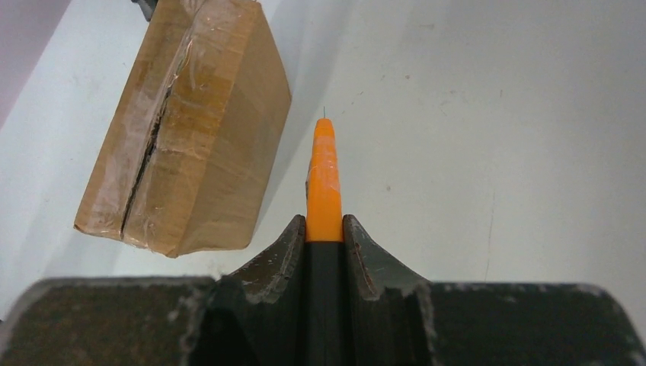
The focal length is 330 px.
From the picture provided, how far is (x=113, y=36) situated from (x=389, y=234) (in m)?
0.479

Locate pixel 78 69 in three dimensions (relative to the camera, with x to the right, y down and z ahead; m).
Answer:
(-0.358, -0.166, 0.469)

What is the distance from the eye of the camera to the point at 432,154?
0.365m

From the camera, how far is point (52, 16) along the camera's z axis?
0.505 metres

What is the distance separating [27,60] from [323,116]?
0.475 meters

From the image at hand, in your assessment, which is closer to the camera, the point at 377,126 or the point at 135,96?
the point at 135,96

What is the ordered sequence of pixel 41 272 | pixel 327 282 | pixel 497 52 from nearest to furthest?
pixel 327 282
pixel 497 52
pixel 41 272

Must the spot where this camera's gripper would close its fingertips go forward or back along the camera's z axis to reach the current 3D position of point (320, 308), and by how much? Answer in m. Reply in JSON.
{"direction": "back", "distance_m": 0.047}

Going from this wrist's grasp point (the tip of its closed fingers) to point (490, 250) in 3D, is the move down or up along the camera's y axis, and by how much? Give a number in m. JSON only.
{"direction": "down", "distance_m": 0.051}

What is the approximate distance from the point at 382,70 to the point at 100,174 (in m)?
0.310

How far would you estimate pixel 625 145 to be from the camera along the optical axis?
0.335m

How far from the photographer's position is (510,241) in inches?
13.17

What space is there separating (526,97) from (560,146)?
0.064 m

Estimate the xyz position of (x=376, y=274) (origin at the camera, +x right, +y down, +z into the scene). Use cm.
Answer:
(1.3, 2.3, 8.2)

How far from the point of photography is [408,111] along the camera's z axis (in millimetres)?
379

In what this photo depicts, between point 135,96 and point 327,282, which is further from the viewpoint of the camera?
point 135,96

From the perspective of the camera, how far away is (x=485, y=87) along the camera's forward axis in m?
0.370

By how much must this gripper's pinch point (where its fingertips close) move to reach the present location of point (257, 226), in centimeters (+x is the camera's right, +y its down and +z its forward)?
(-7.9, 3.2, 23.0)

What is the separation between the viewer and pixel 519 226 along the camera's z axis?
1.102ft

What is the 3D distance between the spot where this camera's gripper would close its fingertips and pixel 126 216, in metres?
0.145

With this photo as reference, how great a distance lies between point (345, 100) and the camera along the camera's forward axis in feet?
1.292

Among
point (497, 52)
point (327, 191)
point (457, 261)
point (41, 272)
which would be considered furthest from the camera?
point (41, 272)

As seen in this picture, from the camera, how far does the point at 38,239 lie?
0.422 meters

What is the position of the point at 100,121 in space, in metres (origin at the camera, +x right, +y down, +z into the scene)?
(-0.308, -0.085, 0.444)

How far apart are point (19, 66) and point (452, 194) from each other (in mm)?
650

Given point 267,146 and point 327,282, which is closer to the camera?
point 327,282

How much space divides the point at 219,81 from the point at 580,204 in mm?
362
